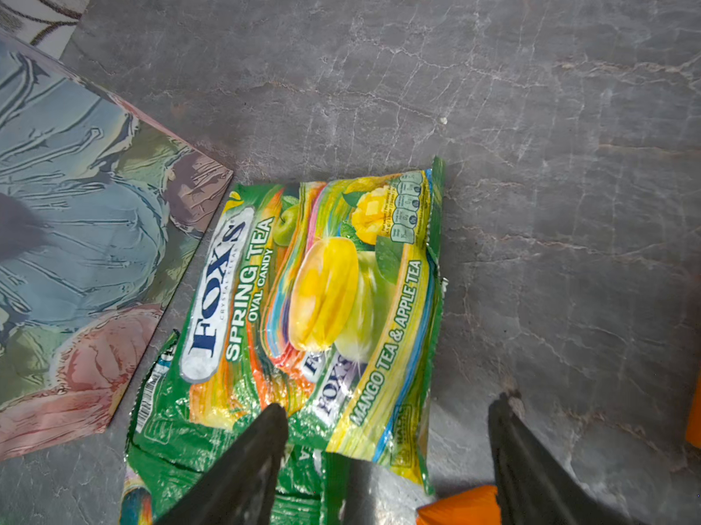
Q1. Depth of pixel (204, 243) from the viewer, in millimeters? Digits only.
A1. 235

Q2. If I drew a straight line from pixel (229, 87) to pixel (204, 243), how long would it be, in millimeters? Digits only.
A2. 125

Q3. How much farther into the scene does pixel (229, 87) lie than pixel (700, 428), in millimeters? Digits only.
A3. 167

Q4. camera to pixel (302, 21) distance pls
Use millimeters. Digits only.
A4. 229

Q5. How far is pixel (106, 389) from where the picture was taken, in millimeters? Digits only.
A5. 231

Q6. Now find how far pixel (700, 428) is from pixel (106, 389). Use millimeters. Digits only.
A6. 321

